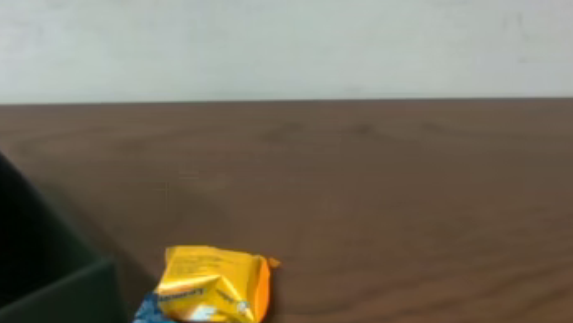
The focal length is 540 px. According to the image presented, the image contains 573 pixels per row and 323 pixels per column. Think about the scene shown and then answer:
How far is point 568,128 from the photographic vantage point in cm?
53.9

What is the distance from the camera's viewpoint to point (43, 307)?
0.779 ft

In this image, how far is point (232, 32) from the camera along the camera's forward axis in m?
0.58

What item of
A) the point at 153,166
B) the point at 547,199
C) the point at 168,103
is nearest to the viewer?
the point at 547,199

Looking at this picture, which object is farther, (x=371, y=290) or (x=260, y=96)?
(x=260, y=96)

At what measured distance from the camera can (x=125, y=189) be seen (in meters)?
0.45

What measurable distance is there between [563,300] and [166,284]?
0.803 ft

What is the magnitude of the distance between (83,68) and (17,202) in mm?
286

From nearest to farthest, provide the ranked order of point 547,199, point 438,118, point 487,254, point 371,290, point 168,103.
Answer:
point 371,290
point 487,254
point 547,199
point 438,118
point 168,103

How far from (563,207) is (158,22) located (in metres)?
0.43

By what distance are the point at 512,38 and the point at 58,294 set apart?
1.733 feet

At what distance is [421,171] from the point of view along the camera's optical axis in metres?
0.47

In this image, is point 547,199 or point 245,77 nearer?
point 547,199

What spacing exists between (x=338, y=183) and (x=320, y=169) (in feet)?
0.08

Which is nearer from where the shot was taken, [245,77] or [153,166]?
[153,166]

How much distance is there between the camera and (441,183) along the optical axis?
453 mm

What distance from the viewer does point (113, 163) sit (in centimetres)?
49.2

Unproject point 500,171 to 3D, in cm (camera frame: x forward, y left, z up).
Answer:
(46.8, -19.0, -0.9)

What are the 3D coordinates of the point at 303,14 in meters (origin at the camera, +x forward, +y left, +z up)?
(0.575, -0.019, 0.156)

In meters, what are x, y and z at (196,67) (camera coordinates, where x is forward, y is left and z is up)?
(0.602, 0.099, 0.104)

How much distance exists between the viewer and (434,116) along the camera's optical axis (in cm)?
56.7

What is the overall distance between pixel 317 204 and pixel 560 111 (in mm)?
326

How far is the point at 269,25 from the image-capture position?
0.58 meters
